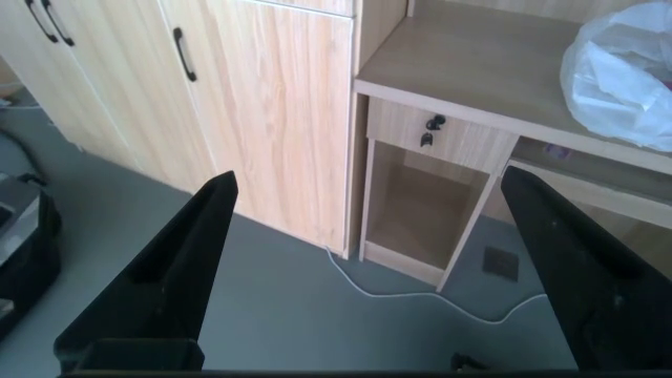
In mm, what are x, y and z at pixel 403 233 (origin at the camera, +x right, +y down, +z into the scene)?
(209, 90, 1058)

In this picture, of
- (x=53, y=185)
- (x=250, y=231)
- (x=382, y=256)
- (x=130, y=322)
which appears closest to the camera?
(x=130, y=322)

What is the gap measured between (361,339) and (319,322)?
0.127 meters

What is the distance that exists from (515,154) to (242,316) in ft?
2.691

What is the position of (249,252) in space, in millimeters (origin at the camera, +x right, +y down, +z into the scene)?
(-280, 157, 1133)

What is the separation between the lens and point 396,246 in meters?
1.034

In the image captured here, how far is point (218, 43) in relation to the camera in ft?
2.301

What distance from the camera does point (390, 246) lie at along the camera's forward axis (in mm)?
1034

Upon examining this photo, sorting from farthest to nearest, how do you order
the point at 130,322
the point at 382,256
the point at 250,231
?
the point at 250,231 → the point at 382,256 → the point at 130,322

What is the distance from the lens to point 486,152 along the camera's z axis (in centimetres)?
64.7

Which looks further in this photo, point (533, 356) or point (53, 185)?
point (53, 185)

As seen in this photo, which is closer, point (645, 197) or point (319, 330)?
point (645, 197)

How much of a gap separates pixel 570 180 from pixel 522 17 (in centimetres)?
43.0

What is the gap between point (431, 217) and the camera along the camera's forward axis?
1.089 metres

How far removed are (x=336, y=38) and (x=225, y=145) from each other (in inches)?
18.22

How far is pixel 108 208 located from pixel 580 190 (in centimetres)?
138.4

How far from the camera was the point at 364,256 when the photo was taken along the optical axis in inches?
43.62

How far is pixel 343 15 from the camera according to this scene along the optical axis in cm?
56.4

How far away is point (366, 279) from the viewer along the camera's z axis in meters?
1.085

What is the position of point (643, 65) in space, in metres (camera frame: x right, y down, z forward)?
(0.576, -0.263, 0.644)

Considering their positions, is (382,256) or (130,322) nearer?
(130,322)

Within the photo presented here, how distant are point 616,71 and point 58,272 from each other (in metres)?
1.454

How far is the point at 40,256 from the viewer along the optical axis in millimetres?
1005
